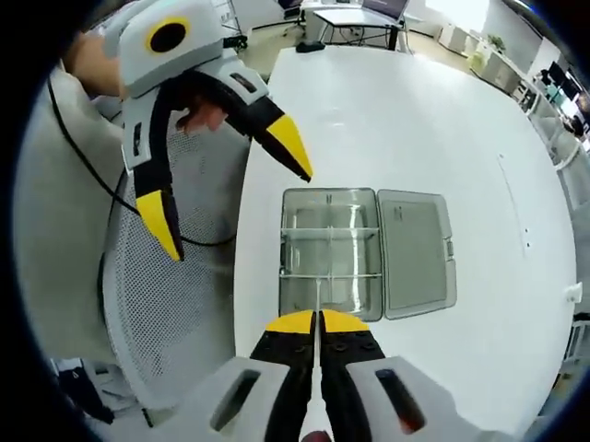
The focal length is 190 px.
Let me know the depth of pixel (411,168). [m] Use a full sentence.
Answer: Pixel (411,168) appears at a camera distance of 0.292 m.
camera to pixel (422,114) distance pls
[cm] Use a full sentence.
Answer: The distance from the camera to pixel (422,114) is 33.4 cm.
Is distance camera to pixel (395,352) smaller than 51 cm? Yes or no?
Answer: yes
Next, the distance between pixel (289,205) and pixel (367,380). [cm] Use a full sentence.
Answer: The straight-line distance between pixel (289,205) and pixel (367,380) is 23.0 cm.
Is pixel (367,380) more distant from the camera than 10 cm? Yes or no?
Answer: no
